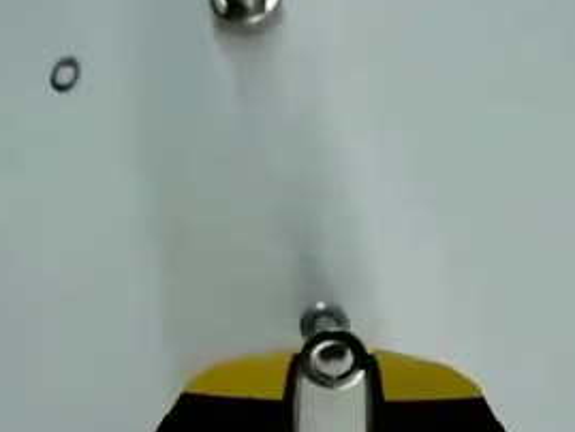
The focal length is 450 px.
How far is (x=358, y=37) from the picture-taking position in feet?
0.674

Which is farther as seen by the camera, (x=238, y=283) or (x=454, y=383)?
(x=238, y=283)

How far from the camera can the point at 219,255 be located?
0.643ft

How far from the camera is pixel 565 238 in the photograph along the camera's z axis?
0.624ft

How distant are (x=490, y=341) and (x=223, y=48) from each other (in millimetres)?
186

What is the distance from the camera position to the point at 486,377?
0.605 feet

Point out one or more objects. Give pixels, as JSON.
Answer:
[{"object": "small washer", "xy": [338, 366]}]

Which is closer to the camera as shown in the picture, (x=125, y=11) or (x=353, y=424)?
(x=353, y=424)

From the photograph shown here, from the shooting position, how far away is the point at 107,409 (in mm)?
189

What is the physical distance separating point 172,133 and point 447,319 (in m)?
0.150

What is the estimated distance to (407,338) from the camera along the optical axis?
18.8cm

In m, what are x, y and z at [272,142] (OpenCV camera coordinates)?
(-0.007, -0.033, 0.201)

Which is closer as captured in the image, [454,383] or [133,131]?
[454,383]

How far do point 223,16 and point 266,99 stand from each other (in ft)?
0.144

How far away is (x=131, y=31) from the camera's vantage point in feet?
0.691

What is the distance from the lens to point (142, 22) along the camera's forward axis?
8.31 inches

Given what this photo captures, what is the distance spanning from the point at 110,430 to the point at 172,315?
0.068 meters

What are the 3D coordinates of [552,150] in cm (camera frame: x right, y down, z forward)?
(13.0, -2.9, 19.6)
